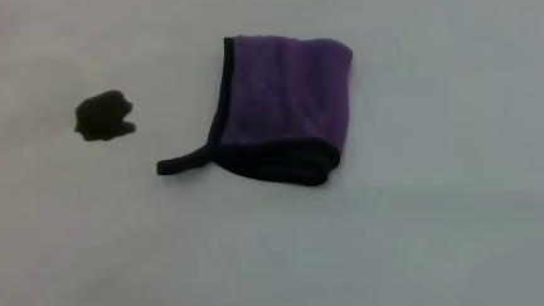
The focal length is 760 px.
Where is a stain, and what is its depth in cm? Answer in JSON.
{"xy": [103, 116], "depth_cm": 58.7}
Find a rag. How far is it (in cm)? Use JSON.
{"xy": [281, 108], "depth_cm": 56.0}
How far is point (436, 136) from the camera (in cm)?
57.4
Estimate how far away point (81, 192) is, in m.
0.554
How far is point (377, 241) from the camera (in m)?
0.530
